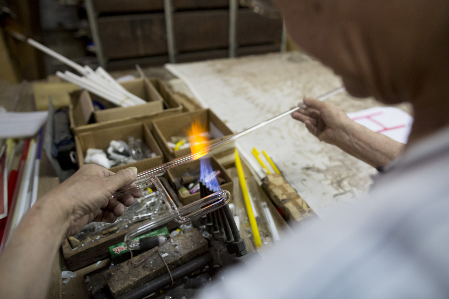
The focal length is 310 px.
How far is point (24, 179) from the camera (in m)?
0.98
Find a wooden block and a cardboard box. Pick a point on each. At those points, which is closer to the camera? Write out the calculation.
Wooden block: pixel (286, 198), depth ≈ 84.6 cm
Cardboard box: pixel (131, 115), depth ≈ 115.0 cm
Depths: 84.6 < 115.0
Closer: wooden block
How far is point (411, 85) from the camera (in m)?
0.41
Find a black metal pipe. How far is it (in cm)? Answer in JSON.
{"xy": [231, 222], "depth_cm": 65.7}
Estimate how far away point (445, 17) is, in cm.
36.8
